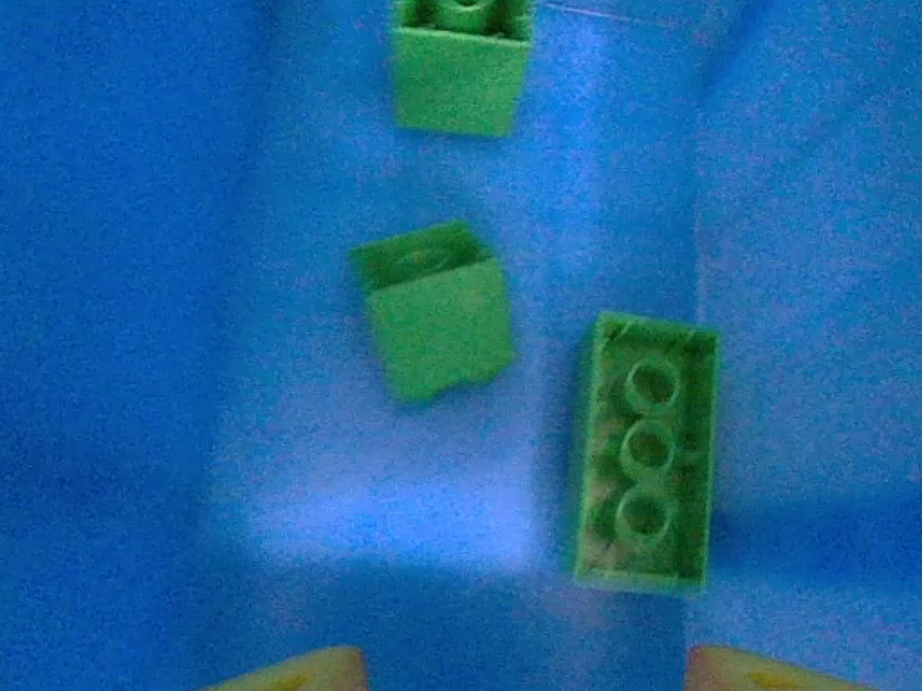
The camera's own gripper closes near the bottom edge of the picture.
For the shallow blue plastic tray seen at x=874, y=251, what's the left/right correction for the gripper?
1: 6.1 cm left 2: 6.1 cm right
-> 2
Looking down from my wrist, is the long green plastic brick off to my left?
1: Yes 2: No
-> 2
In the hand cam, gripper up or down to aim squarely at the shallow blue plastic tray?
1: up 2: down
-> 1
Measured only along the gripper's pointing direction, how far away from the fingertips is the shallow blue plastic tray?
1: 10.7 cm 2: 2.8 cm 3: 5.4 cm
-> 3
